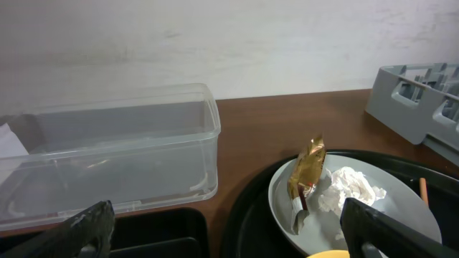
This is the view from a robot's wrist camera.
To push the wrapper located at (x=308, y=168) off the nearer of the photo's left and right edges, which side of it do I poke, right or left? Left
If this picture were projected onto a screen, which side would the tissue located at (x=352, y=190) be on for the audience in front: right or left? Right
